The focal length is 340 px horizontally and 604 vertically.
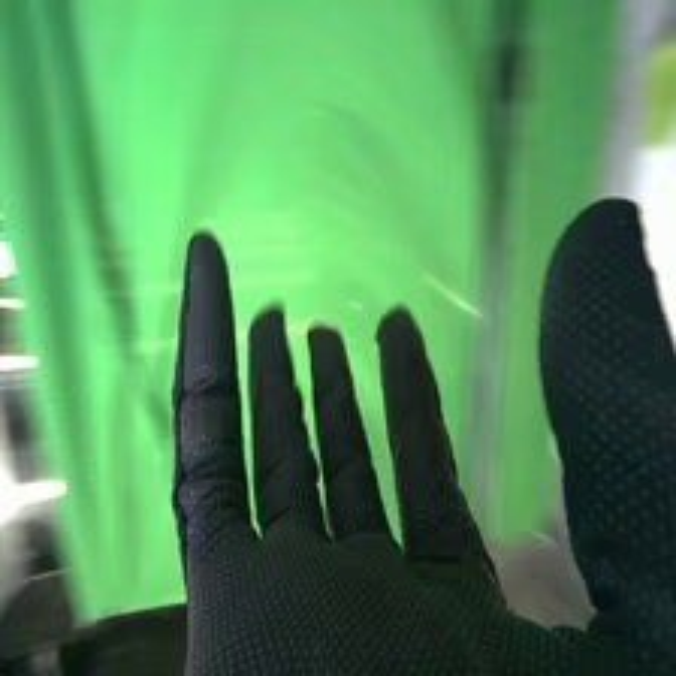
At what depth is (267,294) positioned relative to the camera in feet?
3.390

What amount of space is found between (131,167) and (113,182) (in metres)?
0.066

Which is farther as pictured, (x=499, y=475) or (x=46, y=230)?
(x=499, y=475)

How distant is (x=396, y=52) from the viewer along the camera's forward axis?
3.308ft

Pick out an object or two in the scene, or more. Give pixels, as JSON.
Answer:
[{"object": "palm", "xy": [348, 605]}]

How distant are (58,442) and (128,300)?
1.144 ft

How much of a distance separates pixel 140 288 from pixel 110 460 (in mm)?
361

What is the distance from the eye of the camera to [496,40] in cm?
110.4

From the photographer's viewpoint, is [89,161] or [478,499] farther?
[478,499]

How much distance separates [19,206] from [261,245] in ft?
2.209

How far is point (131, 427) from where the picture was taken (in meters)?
1.117

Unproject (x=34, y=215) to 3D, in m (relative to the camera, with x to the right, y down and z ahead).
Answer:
(-0.883, -0.195, 0.974)

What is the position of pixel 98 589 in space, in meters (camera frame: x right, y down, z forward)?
(-0.816, 0.480, 1.133)

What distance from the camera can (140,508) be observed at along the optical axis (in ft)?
3.708

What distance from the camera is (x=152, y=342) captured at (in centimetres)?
106.8

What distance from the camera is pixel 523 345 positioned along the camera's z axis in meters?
1.351

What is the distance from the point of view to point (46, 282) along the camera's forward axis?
3.290 ft
